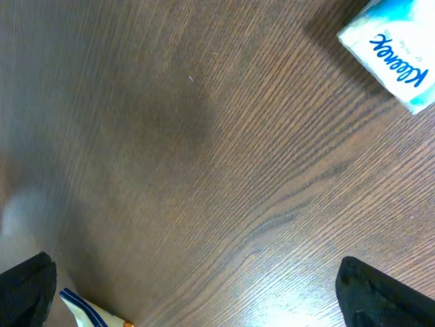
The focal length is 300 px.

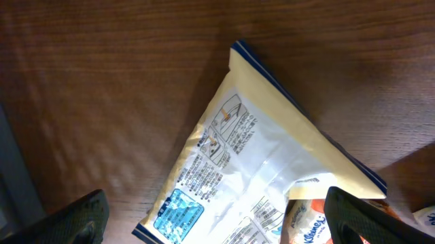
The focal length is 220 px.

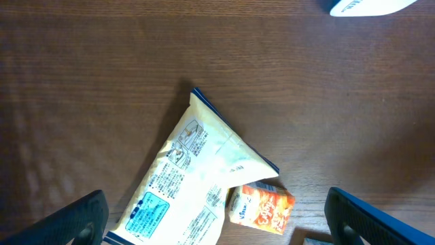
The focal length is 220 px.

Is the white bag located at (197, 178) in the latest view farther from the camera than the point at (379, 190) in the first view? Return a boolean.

True

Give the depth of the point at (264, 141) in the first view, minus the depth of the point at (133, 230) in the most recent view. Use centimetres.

-7.6 cm.

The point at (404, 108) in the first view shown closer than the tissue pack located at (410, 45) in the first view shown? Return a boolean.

False

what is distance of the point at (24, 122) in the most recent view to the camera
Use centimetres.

~26.7 cm.

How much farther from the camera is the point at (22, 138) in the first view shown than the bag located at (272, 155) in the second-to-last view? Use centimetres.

16.4 cm.

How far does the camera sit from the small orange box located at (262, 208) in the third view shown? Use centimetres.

~27.8 cm.

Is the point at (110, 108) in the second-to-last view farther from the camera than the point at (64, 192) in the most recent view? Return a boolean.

False

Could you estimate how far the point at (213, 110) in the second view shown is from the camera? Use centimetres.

~16.5 cm.

